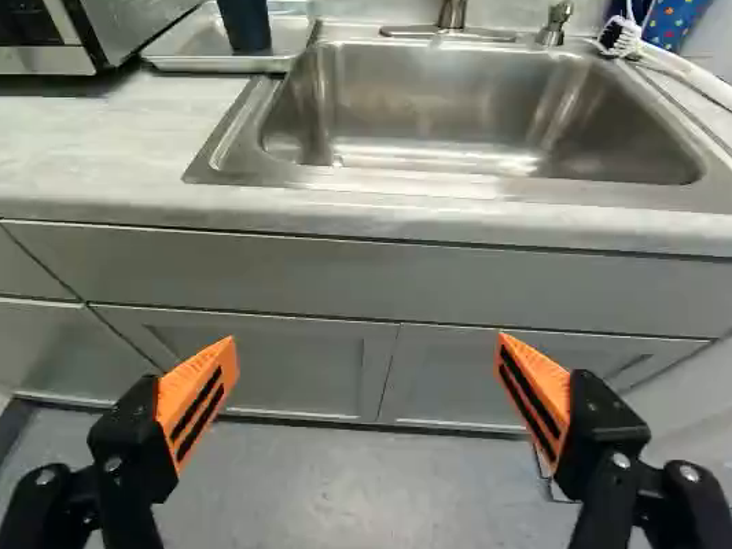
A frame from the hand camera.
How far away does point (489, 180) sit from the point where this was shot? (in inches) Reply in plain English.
Depth: 13.2 inches.
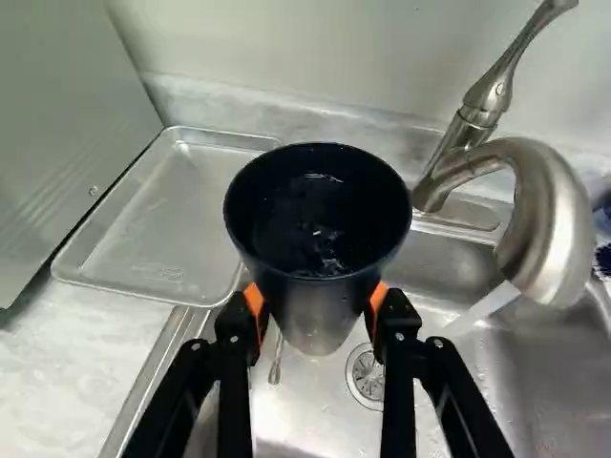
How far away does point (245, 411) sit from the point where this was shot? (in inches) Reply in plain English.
Depth: 3.6 inches.
